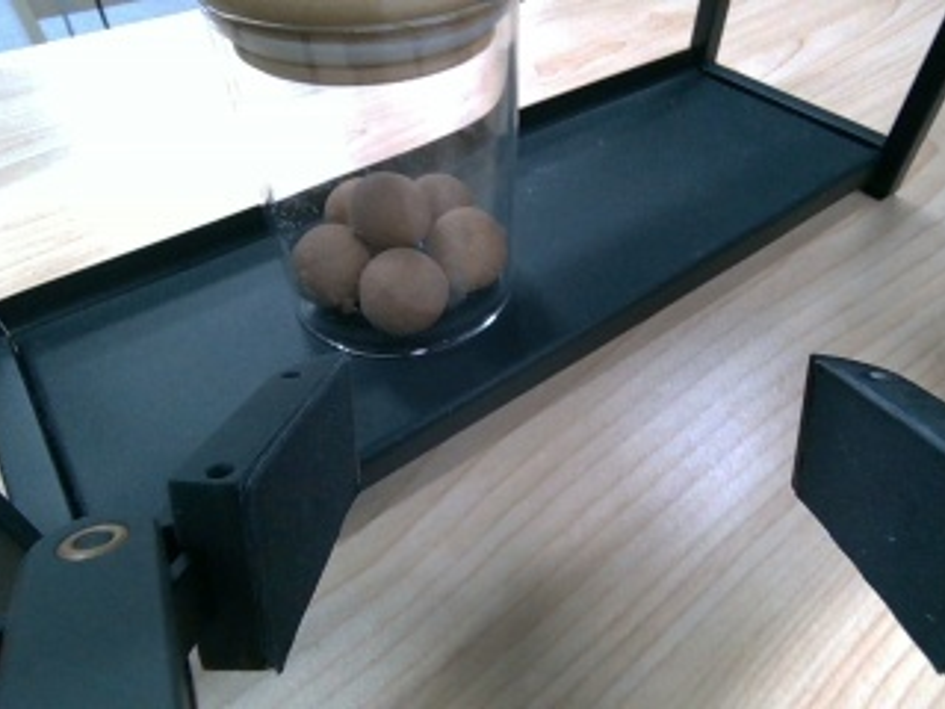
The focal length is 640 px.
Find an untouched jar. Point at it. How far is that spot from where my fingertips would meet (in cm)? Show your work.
Where the fingertips would meet: at (574, 397), depth ≈ 11.4 cm
Untouched jar: at (370, 81), depth ≈ 11.6 cm
Ahead = object depth - fingertip depth = 11.6 - 11.4 = 0.2 cm
Right of the fingertips ≈ -3.7 cm
Down from the fingertips ≈ -5.7 cm
Distance = sqrt(ahead^2 + right^2 + down^2) = sqrt(0.2^2 + (-3.7)^2 + (-5.7)^2) = 6.8 cm
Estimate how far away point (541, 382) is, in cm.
17.9
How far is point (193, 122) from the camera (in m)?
0.29
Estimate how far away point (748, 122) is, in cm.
25.6
